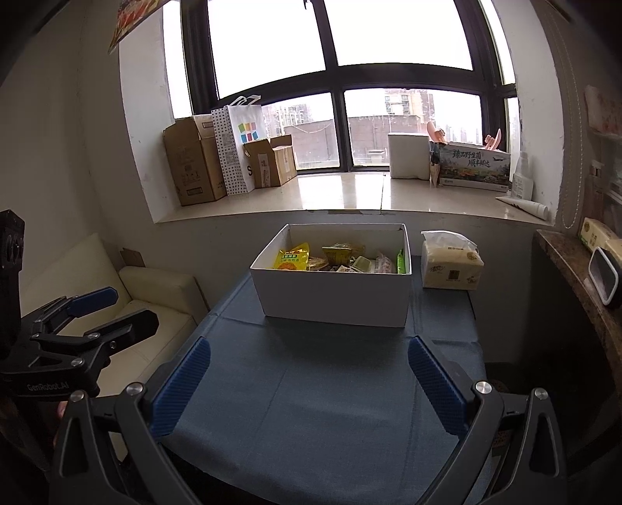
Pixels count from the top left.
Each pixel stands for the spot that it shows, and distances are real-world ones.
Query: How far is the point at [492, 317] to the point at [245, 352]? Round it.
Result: Approximately 0.76 m.
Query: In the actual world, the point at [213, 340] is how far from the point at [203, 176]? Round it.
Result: Looks like 0.74 m.
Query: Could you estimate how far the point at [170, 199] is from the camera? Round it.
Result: That's 0.95 m.
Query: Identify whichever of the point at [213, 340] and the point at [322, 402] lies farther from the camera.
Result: The point at [213, 340] is further away.
